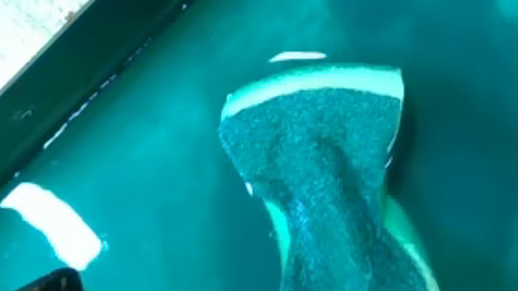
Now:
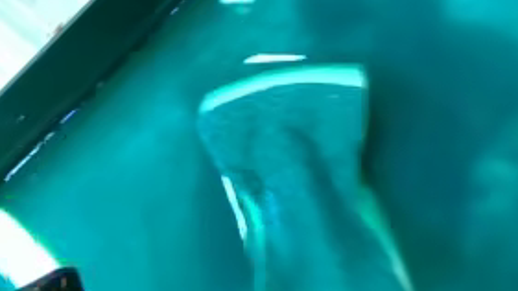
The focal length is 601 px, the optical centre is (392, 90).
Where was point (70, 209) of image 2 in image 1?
[82, 210]
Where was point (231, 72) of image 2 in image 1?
[255, 69]
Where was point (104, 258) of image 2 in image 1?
[116, 262]
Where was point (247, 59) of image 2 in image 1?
[274, 58]
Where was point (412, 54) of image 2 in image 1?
[455, 51]
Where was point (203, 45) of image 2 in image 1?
[226, 36]
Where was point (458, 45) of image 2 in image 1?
[507, 42]
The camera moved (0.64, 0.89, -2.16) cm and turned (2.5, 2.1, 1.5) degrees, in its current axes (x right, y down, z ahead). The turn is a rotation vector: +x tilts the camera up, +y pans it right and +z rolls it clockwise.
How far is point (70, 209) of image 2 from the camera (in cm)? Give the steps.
In image 1: (82, 210)
Lens distortion: small
With the camera's turn undone = (82, 210) rotated by (-2.5, -2.1, -1.5) degrees = (54, 249)
Disparity in y = 249 - 209 = 40 px
Pixels from centre = 249 - 90 = 159 px
Depth = (focal length * move down - pixels from centre * move ahead) / disparity = (601 * 0.89 - 159 * (-2.16)) / 40 = (534.89 - (-343.44)) / 40 = 878.33 / 40 = 22.0 cm
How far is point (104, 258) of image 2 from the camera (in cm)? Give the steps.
In image 1: (116, 262)
Lens distortion: small
With the camera's turn undone = (116, 262) rotated by (-2.5, -2.1, -1.5) degrees = (90, 302)
Disparity in y = 302 - 258 = 44 px
Pixels from centre = 302 - 90 = 212 px
Depth = (focal length * move down - pixels from centre * move ahead) / disparity = (601 * 0.89 - 212 * (-2.16)) / 44 = (534.89 - (-457.92)) / 44 = 992.81 / 44 = 22.6 cm
